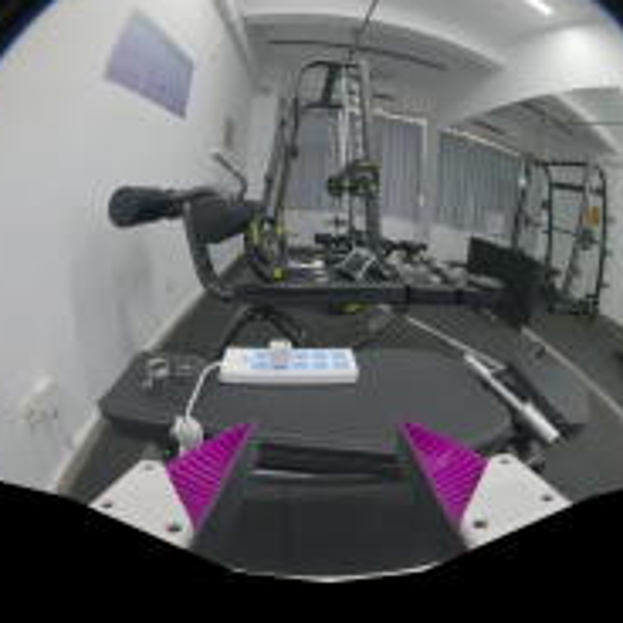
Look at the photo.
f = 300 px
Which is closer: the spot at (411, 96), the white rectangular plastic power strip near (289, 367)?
The closer one is the white rectangular plastic power strip near (289, 367).

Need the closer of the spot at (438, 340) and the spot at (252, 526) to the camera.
Pretty sure it's the spot at (252, 526).

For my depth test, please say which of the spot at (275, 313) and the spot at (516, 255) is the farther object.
The more distant is the spot at (516, 255).

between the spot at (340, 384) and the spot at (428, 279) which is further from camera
The spot at (428, 279).

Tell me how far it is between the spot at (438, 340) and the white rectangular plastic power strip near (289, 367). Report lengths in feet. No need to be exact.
The distance is about 6 ft.

